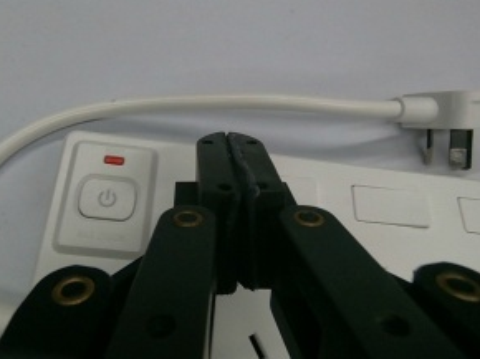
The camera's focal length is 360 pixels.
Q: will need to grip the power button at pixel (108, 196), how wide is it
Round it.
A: Around 2 centimetres across.
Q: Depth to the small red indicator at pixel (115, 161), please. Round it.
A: Approximately 12 centimetres.
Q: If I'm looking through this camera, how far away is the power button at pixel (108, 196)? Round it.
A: Roughly 12 centimetres.
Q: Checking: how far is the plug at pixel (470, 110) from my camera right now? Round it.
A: 15 centimetres or so.
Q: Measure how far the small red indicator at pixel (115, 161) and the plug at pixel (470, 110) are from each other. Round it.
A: Straight line: 14 centimetres.
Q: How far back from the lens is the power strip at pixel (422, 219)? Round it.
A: 13 centimetres or so.
